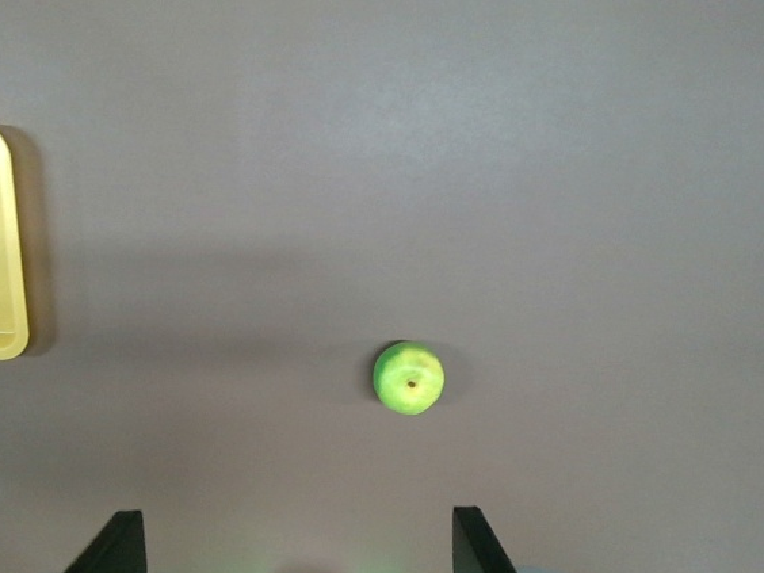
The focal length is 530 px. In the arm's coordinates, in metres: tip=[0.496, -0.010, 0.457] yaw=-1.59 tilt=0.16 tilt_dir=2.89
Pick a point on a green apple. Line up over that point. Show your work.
Green apple: at (407, 373)
Where the gripper would land: (334, 271)
Error right in the picture ≈ 0.079 m
Error up in the picture ≈ -0.103 m
Picture right, in the arm's axes = (cos(yaw), sin(yaw)) = (cos(-1.59), sin(-1.59)) = (-0.019, -1.000)
Picture up, in the arm's axes = (-sin(yaw), cos(yaw)) = (1.000, -0.019)
Move = error right * picture right + error up * picture up = 0.079 * (-0.019, -1.000) + (-0.103) * (1.000, -0.019) = (-0.105, -0.077) m
New position = tip + move = (0.496, -0.010) + (-0.105, -0.077) = (0.391, -0.087) m
Length of the move = sqrt((-0.105)^2 + (-0.077)^2) = 0.130 m
Already lined up (within 0.02 m)? 0.130 >= 0.02, so no
